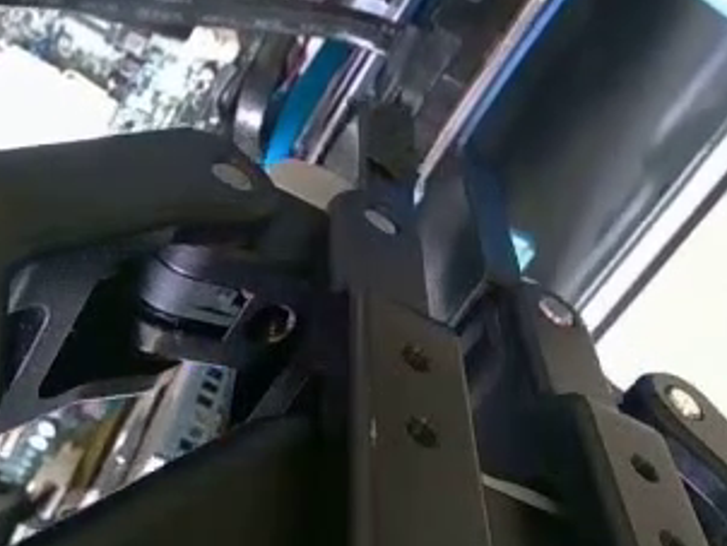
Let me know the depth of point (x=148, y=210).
around 9.6 centimeters
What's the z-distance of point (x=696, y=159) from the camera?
around 19.6 centimeters
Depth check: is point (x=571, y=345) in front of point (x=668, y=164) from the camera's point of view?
yes
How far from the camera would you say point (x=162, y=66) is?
around 34.3 centimeters
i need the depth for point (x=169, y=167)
around 10.4 centimeters
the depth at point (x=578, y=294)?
around 22.2 centimeters
